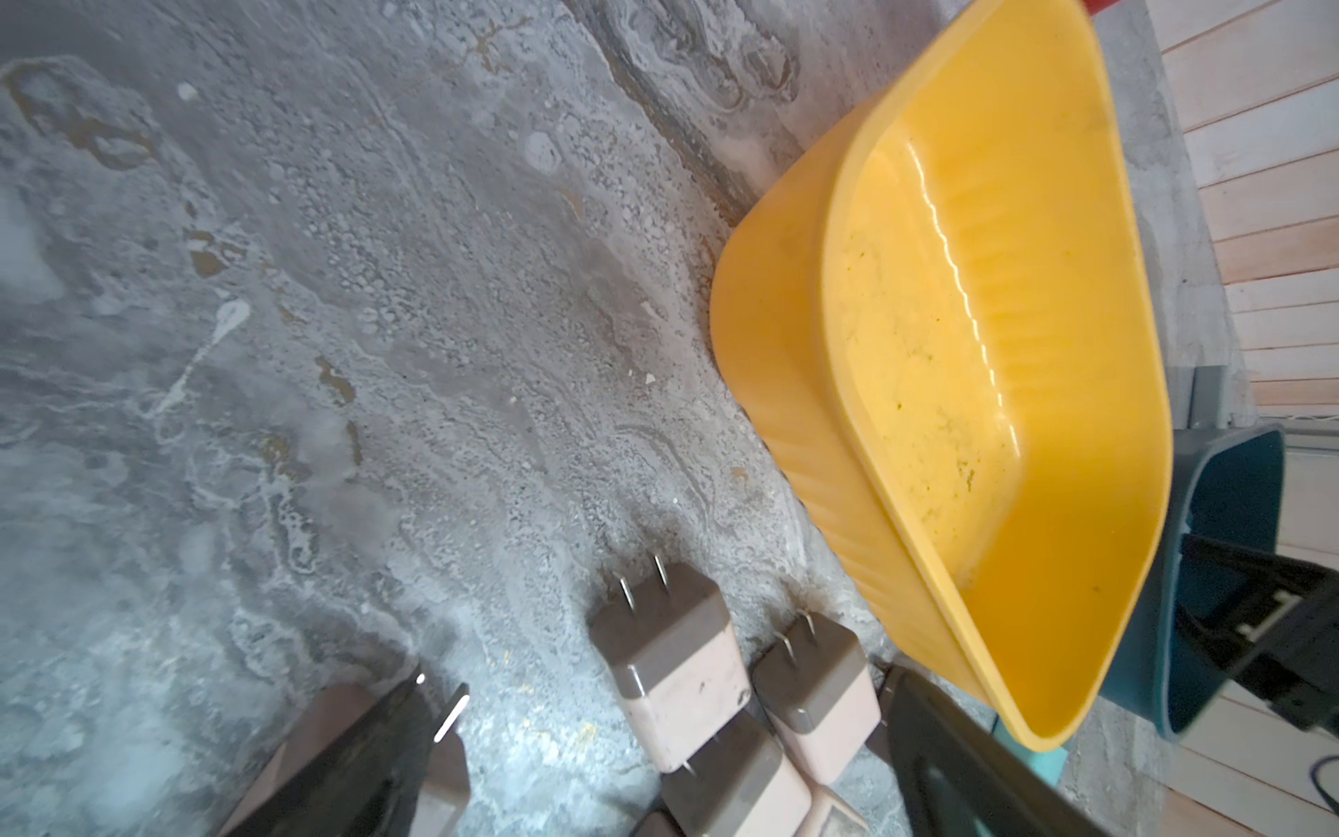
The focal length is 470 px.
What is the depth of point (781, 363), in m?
0.126
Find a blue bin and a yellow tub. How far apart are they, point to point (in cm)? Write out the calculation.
Blue bin: pixel (1164, 681), depth ~ 24.8 cm
Yellow tub: pixel (936, 335), depth ~ 22.6 cm
Gap across the image ~ 21.4 cm
Depth gap = 24.8 - 22.6 = 2.2 cm
Straight-line distance = sqrt(gap across the image**2 + depth gap**2) = sqrt(21.4**2 + 2.2**2) = 21.5 cm
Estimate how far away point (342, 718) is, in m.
0.108
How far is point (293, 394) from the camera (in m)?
0.112
